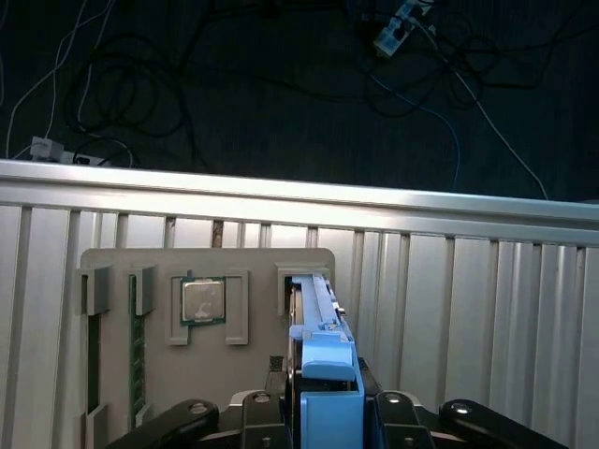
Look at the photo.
depth to the point at [550, 135]	1175 mm
nearer to lens (the grey parts holder at [254, 261] / the point at [228, 81])	The grey parts holder at [254, 261]
camera-to-point at [201, 251] distance	305 mm
distance between the grey parts holder at [254, 261] and the processor chip at [203, 302]	52 mm
Distance (the point at [228, 81], the point at [277, 242])	965 mm
sensor-to-point at [22, 188] distance	306 mm
the processor chip at [203, 302] z-depth	293 mm
the point at [139, 204] depth	311 mm
